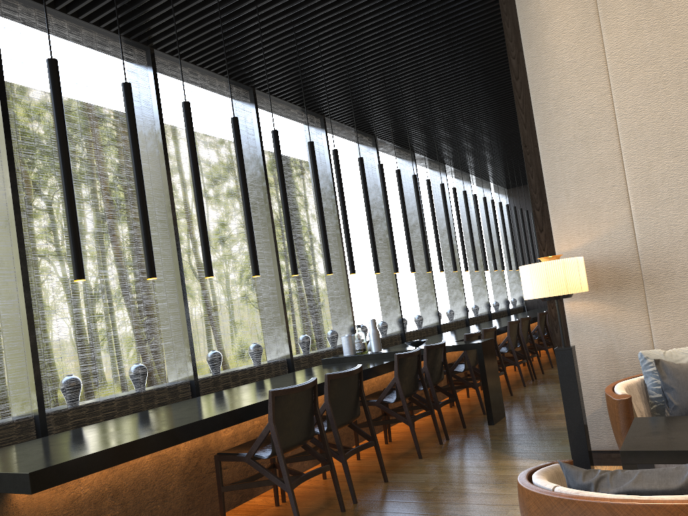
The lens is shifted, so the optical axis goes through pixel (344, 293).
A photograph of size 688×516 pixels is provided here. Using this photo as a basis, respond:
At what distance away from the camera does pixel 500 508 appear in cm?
327

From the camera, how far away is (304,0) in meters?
5.24

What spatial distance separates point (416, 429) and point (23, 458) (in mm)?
3620

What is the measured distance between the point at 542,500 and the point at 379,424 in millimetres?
3188

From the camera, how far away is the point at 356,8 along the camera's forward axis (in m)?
5.44

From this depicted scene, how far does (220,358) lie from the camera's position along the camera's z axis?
19.5 ft

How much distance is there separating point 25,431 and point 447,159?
30.6 feet

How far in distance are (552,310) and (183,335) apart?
3293 millimetres

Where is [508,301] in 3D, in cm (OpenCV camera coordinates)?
(400, 20, 1447)

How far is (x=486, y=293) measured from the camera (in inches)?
520

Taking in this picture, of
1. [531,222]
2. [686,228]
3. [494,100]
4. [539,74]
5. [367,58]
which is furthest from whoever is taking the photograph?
[531,222]

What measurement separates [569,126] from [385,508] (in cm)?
265

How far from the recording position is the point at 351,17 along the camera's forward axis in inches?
220

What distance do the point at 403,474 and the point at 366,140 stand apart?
6.30m

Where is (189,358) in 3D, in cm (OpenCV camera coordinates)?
(-142, 60, 549)

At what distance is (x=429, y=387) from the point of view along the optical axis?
527cm

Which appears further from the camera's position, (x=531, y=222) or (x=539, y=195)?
(x=531, y=222)

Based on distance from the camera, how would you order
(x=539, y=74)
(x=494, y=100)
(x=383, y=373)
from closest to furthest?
(x=539, y=74) → (x=383, y=373) → (x=494, y=100)

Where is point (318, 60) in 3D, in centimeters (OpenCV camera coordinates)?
(-28, -250, 641)

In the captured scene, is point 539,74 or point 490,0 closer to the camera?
point 539,74

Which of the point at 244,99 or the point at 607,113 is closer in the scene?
the point at 607,113

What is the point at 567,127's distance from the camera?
3819mm

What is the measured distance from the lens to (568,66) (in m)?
3.80
